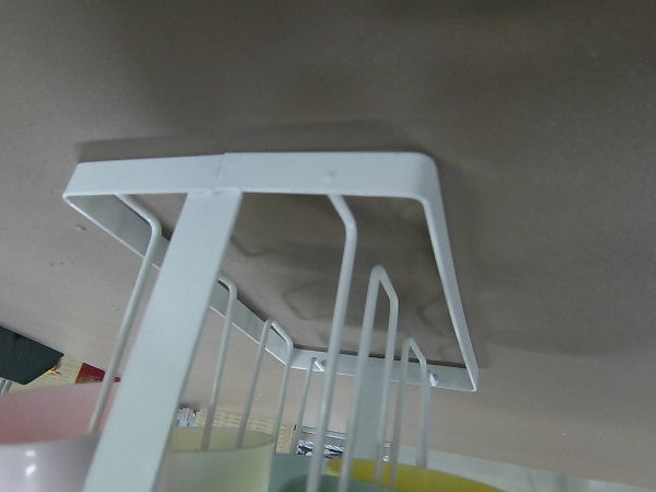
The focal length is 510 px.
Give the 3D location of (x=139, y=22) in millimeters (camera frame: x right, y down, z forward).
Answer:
(-44, -52, 117)

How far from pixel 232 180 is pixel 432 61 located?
7.0 cm

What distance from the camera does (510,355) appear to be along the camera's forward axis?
11.18 inches

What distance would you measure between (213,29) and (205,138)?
0.145 feet

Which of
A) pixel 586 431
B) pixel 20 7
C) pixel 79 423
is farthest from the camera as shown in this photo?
pixel 586 431

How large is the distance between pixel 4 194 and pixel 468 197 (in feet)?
0.646

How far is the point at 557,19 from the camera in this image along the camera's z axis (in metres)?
0.096

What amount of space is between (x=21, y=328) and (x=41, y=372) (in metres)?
0.103

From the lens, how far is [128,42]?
124 millimetres

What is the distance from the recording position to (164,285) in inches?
5.63

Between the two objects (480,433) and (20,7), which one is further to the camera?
(480,433)

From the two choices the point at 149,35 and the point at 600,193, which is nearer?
the point at 149,35

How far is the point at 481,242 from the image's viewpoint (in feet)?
0.582

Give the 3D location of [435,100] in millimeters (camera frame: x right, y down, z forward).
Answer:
(26, -35, 121)

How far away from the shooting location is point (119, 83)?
139mm

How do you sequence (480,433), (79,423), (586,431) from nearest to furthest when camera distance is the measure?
(79,423), (586,431), (480,433)

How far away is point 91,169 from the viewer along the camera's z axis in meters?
0.177

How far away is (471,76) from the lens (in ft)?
0.370

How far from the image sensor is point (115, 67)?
133 mm

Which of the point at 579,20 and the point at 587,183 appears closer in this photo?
the point at 579,20

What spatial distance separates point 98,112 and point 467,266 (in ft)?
0.455

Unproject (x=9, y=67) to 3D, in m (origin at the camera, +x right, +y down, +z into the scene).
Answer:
(-0.090, -0.050, 0.141)
